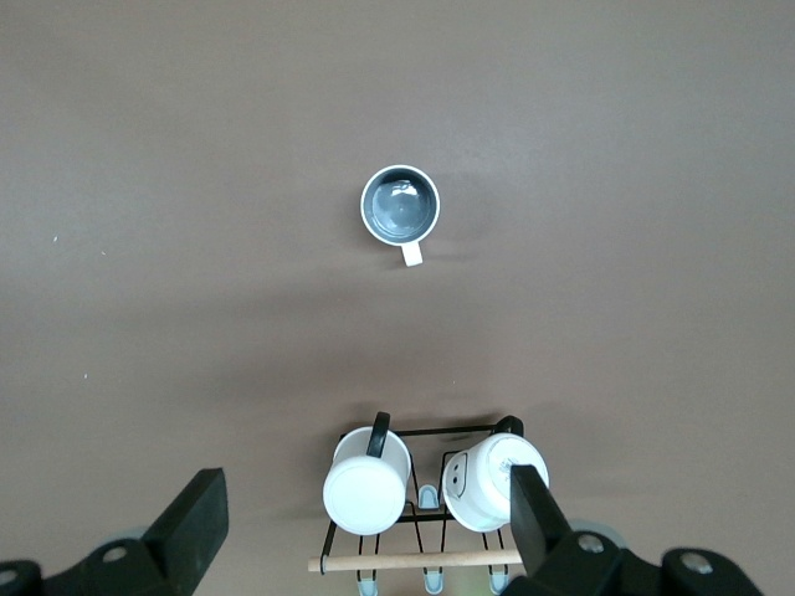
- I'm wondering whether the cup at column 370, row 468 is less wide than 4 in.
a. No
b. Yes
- b
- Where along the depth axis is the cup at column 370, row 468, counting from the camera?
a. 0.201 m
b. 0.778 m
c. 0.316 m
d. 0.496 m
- d
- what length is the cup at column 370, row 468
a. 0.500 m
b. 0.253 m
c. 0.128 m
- c
